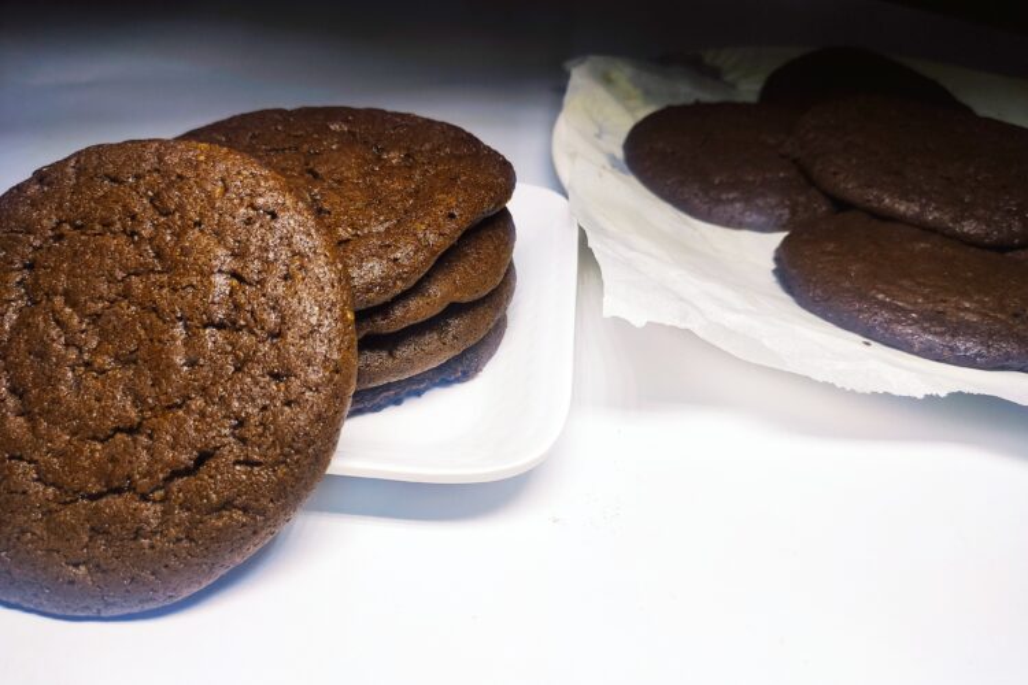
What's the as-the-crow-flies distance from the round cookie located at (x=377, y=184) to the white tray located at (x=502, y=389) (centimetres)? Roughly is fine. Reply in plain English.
distance from the round cookie located at (x=377, y=184) to the white tray located at (x=502, y=389) is roughly 7 cm

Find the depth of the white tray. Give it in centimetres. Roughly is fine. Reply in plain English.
Seen from the camera, the white tray lies at a depth of 37 cm.

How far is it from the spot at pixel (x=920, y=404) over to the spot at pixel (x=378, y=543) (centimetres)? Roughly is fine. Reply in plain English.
Taking depth into account, the spot at pixel (x=920, y=404) and the spot at pixel (x=378, y=543) are 16 cm apart.

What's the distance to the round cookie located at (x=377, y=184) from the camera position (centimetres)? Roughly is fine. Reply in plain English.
The round cookie located at (x=377, y=184) lies at roughly 37 cm from the camera.

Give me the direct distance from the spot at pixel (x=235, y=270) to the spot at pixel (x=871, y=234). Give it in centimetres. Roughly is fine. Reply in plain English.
distance from the spot at pixel (x=235, y=270) to the spot at pixel (x=871, y=234) is roughly 22 cm

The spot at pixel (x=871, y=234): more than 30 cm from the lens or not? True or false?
True.

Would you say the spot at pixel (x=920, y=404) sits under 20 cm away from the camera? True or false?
False.

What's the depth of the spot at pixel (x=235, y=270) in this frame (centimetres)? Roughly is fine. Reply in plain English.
From where the picture was taken, the spot at pixel (x=235, y=270) is about 32 cm away.

